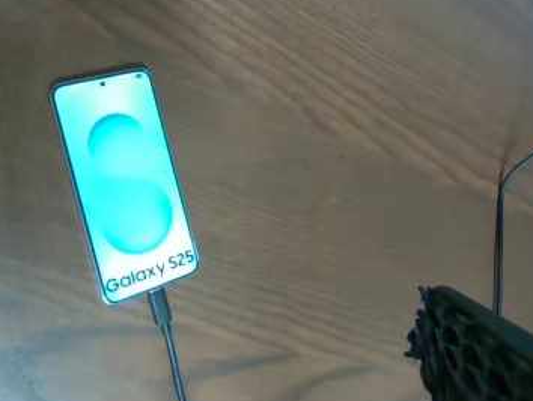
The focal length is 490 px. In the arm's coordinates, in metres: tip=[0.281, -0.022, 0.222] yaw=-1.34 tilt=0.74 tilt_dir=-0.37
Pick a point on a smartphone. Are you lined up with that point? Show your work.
Smartphone: pixel (106, 103)
Where the gripper would land if lowered straight down: (20, 239)
Offset right in the picture: about 0.047 m
Offset up in the picture: about 0.088 m
Picture right, in the arm's axes = (cos(yaw), sin(yaw)) = (cos(-1.34), sin(-1.34)) = (0.229, -0.973)
Picture up, in the arm's axes = (-sin(yaw), cos(yaw)) = (0.973, 0.229)
Move = offset right * picture right + offset up * picture up = 0.047 * (0.229, -0.973) + 0.088 * (0.973, 0.229) = (0.096, -0.026) m
Target = tip + move = (0.281, -0.022) + (0.096, -0.026) = (0.377, -0.048) m
Distance to move = sqrt(0.096^2 + (-0.026)^2) = 0.099 m
Lined up (within 0.02 m)? 0.099 >= 0.02, so no
